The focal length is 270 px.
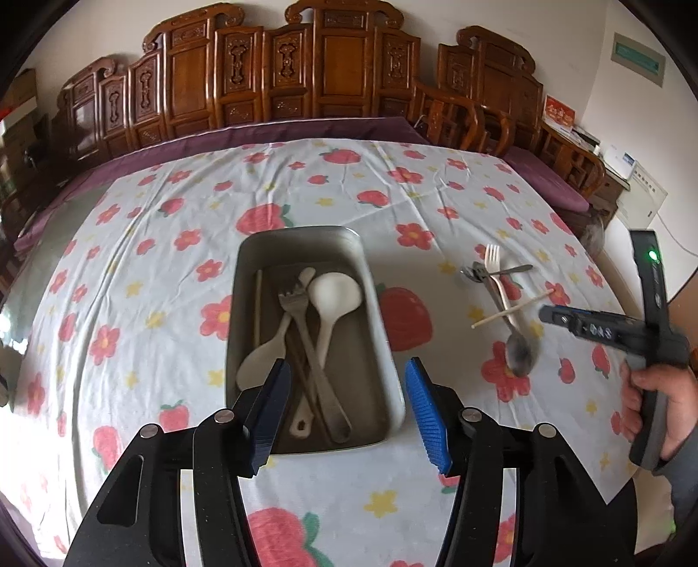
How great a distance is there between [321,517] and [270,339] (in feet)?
0.552

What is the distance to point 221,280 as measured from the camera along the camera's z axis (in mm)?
287

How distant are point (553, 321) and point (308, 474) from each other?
27.8cm

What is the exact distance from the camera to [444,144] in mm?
827

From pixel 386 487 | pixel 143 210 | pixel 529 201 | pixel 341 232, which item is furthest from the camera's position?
pixel 529 201

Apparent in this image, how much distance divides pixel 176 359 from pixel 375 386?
0.198 meters

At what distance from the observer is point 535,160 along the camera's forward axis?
98.7 centimetres

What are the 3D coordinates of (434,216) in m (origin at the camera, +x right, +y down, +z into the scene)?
(0.133, -0.126, 0.390)

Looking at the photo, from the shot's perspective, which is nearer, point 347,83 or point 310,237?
point 310,237

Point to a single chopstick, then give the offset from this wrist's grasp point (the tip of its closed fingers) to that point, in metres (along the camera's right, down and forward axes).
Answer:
[258, 305], offset (-0.093, -0.026, 0.135)

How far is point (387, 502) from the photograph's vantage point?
0.168 metres

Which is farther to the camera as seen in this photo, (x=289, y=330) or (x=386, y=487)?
(x=289, y=330)

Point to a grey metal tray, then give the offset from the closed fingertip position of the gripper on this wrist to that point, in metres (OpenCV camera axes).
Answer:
(369, 349), offset (0.020, 0.015, 0.120)

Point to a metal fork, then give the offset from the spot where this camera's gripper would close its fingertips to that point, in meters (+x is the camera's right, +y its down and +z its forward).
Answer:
(299,320), offset (-0.045, -0.013, 0.115)

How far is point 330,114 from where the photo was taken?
1.000m

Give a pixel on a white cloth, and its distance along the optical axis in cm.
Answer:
(331,192), 40.6 cm

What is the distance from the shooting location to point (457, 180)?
481 mm

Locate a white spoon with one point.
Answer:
(261, 362)

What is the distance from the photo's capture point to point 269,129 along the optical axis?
0.871 m

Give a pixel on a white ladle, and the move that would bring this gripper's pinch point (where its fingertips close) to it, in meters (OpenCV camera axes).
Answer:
[333,297], offset (-0.014, -0.034, 0.119)

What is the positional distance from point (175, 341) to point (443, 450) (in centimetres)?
26.8

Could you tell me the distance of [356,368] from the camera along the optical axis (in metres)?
0.240

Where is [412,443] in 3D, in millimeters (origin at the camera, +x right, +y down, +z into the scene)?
(55, 125, 200)
